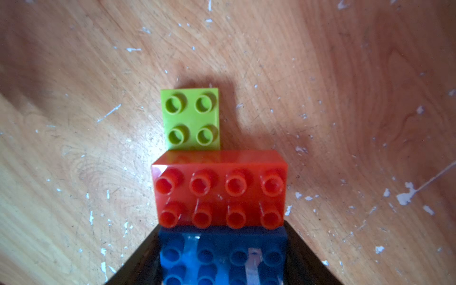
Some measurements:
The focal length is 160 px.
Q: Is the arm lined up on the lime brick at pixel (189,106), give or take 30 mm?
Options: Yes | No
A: No
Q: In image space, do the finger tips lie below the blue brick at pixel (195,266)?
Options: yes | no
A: no
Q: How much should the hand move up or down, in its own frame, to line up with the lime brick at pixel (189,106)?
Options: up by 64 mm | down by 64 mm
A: up by 64 mm
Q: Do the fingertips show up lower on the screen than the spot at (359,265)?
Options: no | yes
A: no
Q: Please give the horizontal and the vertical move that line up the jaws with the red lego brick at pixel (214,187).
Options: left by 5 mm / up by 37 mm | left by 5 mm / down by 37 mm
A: left by 5 mm / up by 37 mm
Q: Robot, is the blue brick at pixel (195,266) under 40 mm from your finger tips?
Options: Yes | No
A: Yes
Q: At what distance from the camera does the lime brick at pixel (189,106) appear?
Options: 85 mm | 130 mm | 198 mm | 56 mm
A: 85 mm
